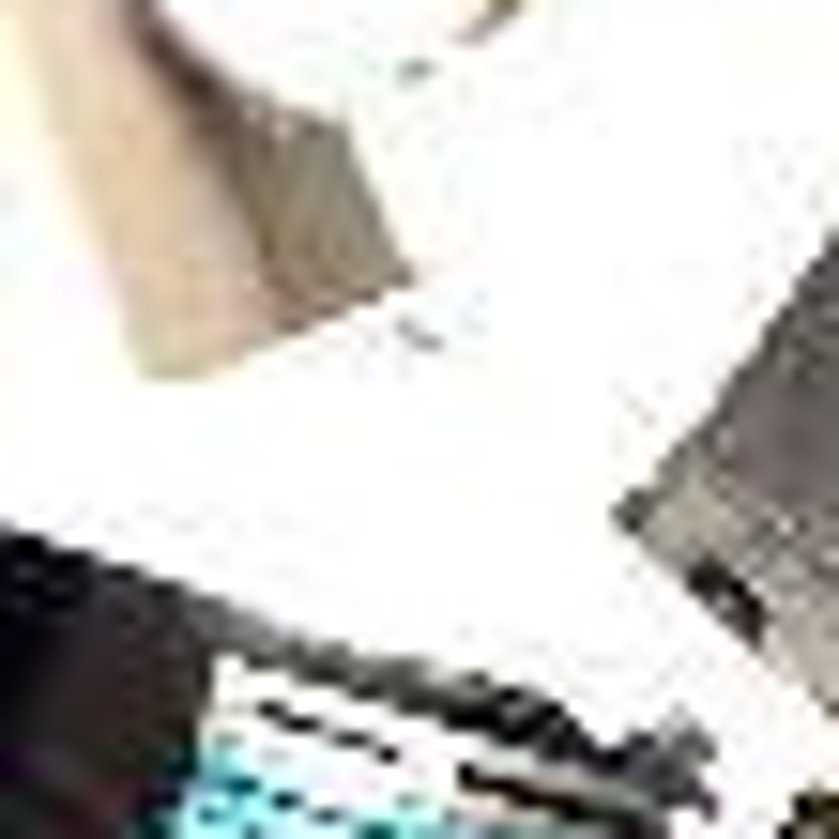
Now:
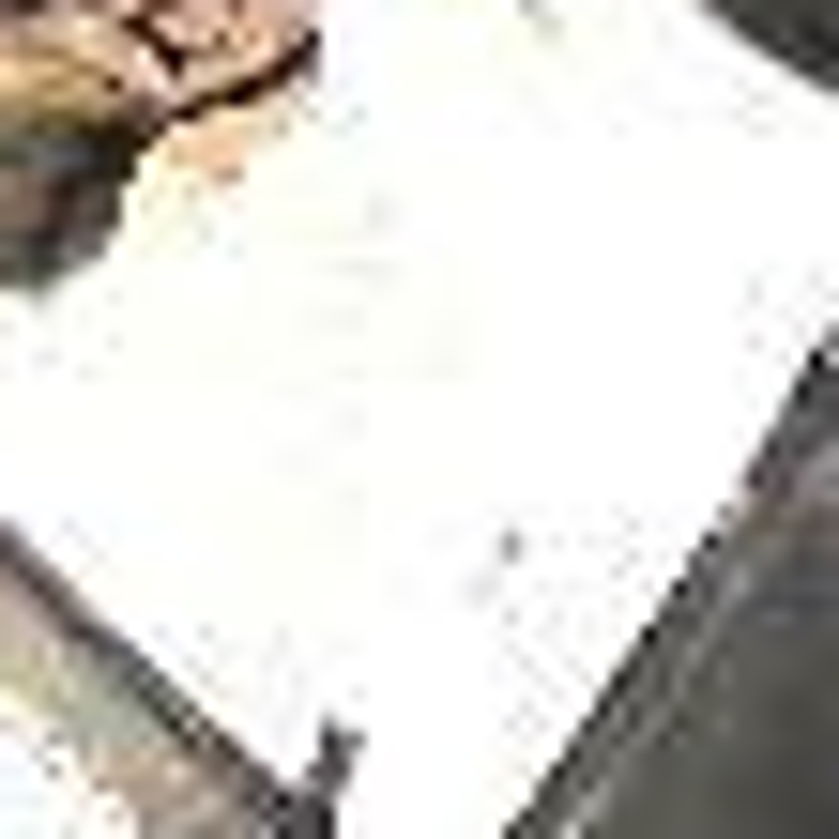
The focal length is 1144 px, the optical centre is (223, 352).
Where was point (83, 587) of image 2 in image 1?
out of view
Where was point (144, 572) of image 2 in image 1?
out of view
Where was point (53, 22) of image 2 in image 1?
out of view
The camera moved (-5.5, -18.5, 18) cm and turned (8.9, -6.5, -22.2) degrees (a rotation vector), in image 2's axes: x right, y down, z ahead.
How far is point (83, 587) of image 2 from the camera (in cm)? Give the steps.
Same point in image 1: out of view, so can't triangulate
Depth by eye: about 85.5 cm
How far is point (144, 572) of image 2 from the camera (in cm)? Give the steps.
Same point in image 1: out of view, so can't triangulate
Depth by eye: about 83.1 cm
